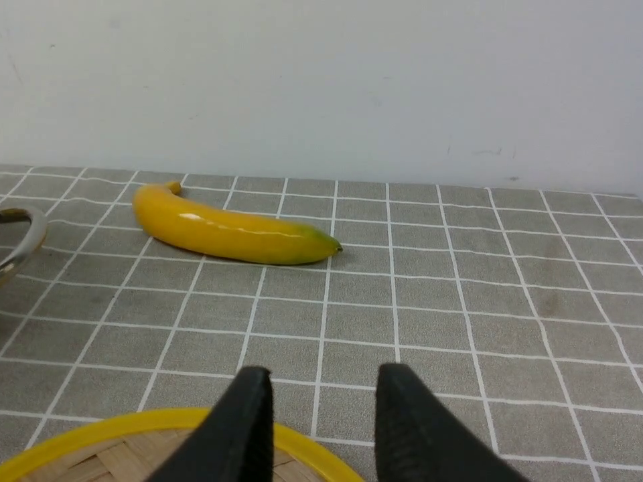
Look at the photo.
Operator: Do you think the spot at pixel <329, 323> or the spot at pixel <345, 180> is closer to the camera?
Robot: spot at pixel <329, 323>
Operator: Do you think the spot at pixel <16, 298> or the spot at pixel <255, 202> is closer to the camera?
Robot: spot at pixel <16, 298>
Operator: Do you think the spot at pixel <63, 348> or the spot at pixel <159, 152> is closer to the camera?
Robot: spot at pixel <63, 348>
Operator: Camera-to-spot at pixel <418, 155> range in millimetres? Leave out the unit.
Robot: 563
Operator: Find the distance between the spot at pixel <329, 323> and the spot at pixel <418, 155>. I need it in millimetres. Leave out the unit.
Robot: 231
